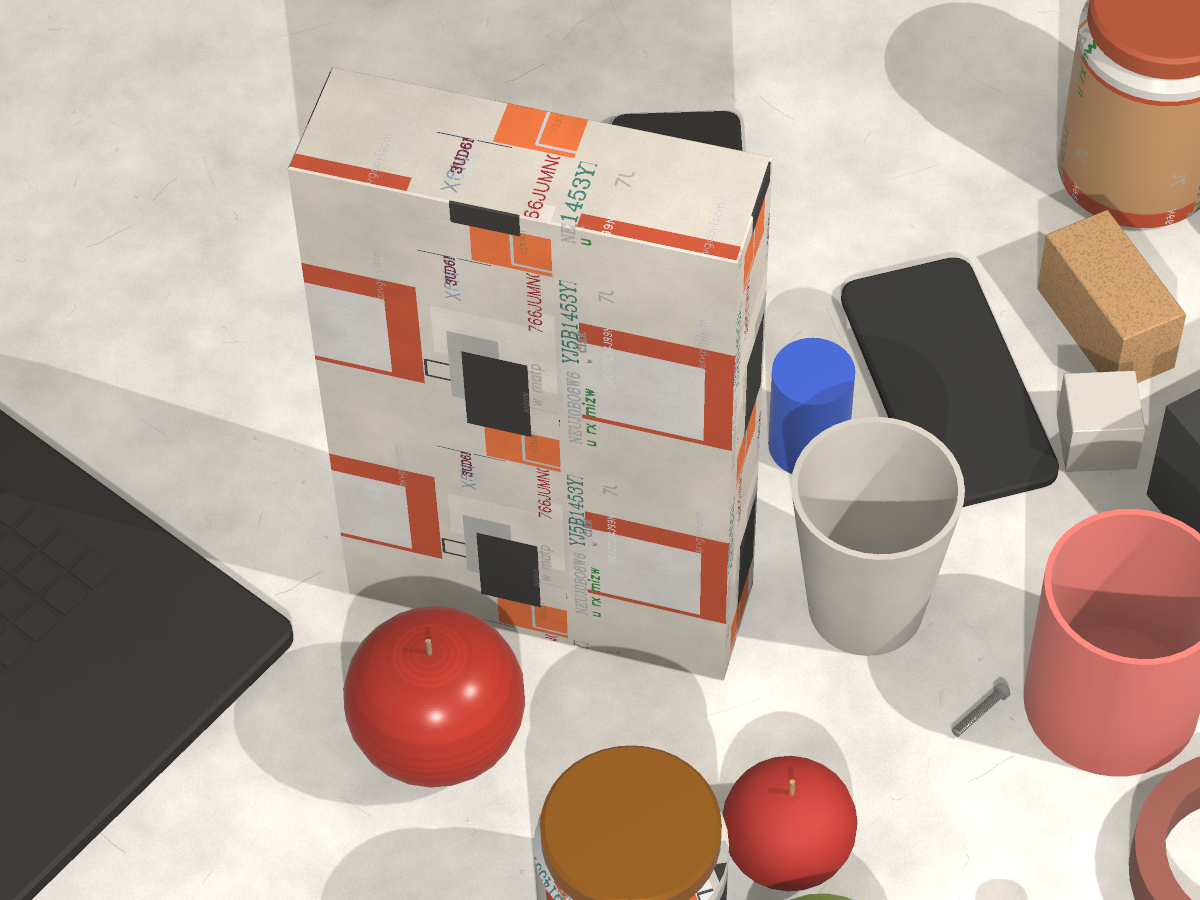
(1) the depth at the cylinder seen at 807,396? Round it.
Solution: ~1.5 m
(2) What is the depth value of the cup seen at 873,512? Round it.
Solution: ~1.5 m
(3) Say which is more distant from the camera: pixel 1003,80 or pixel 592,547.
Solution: pixel 1003,80
